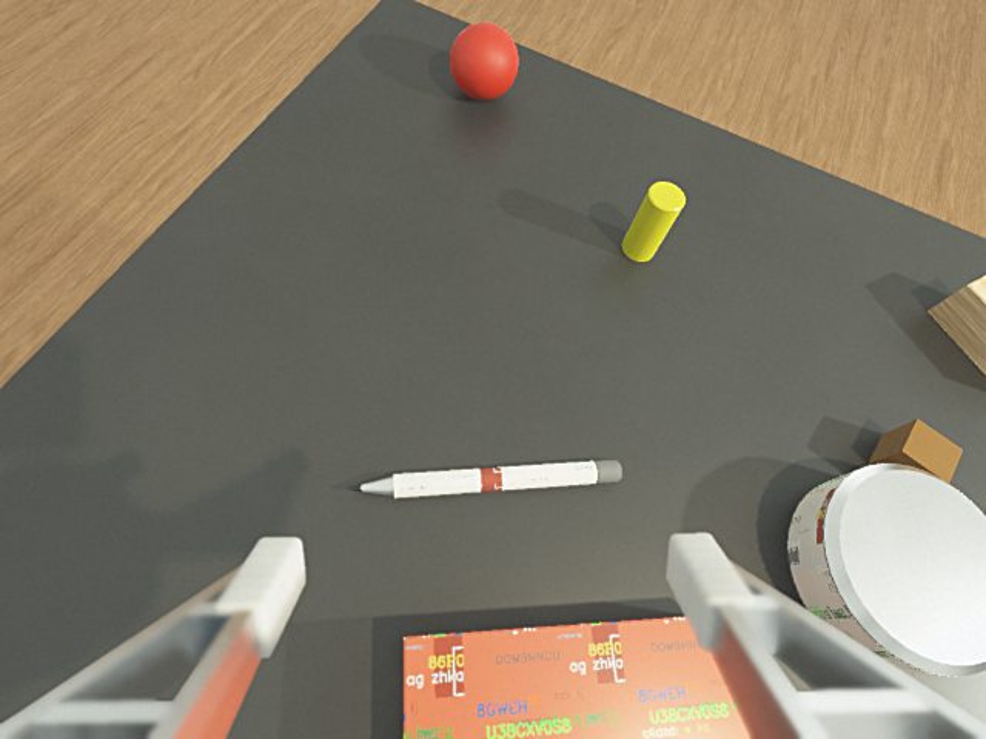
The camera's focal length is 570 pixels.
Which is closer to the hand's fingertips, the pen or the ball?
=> The pen
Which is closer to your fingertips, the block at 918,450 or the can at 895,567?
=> The can
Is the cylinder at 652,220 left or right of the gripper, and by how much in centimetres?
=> Right by 8.8 cm
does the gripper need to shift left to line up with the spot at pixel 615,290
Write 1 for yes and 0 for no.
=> 0
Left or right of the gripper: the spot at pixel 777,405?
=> Right
